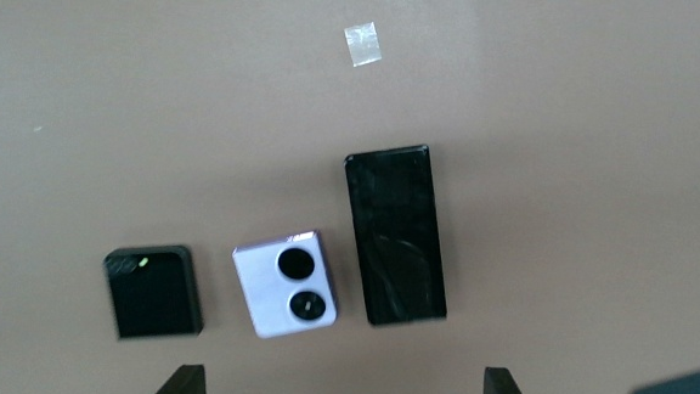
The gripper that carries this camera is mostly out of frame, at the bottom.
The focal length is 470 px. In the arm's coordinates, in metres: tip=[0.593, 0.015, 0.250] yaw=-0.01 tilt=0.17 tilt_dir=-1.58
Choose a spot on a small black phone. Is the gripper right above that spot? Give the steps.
Small black phone: at (389, 181)
Going straight down, the gripper lands at: (363, 202)
Offset right in the picture: about 0.023 m
Offset up in the picture: about 0.016 m
Picture right, in the arm's axes = (cos(yaw), sin(yaw)) = (cos(-0.01), sin(-0.01)) = (1.000, -0.010)
Picture up, in the arm's axes = (-sin(yaw), cos(yaw)) = (0.010, 1.000)
Move = offset right * picture right + offset up * picture up = 0.023 * (1.000, -0.010) + 0.016 * (0.010, 1.000) = (0.023, 0.016) m
Goal = tip + move = (0.593, 0.015) + (0.023, 0.016) = (0.616, 0.031) m
Distance to move = sqrt(0.023^2 + 0.016^2) = 0.028 m
Lined up (within 0.02 m)? 0.028 >= 0.02, so no
